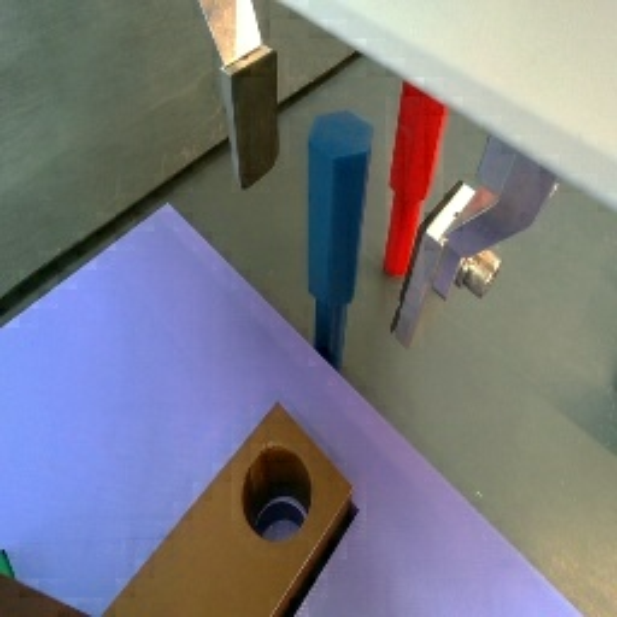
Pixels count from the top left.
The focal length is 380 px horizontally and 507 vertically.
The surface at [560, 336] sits 8 in from the camera.
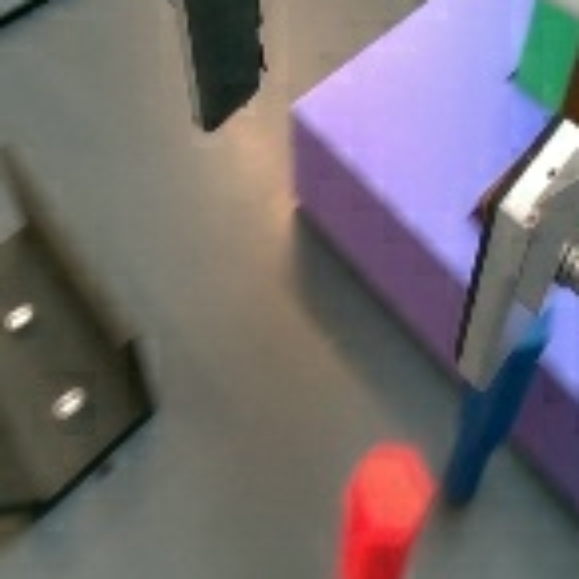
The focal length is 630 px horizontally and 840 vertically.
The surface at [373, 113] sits 13 in from the camera.
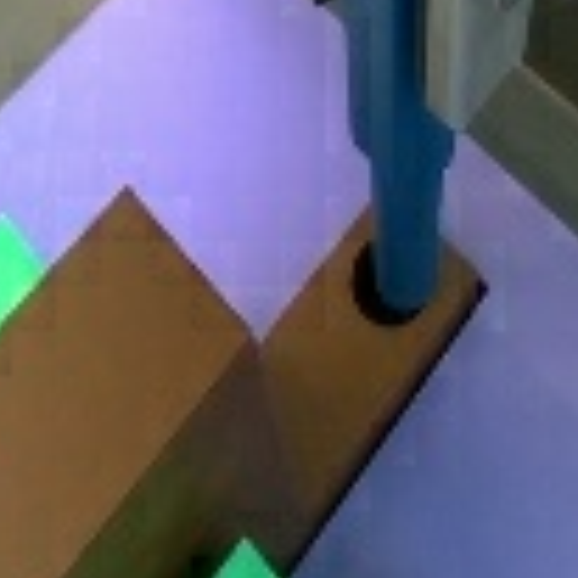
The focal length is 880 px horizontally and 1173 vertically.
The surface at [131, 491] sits 5 in from the camera.
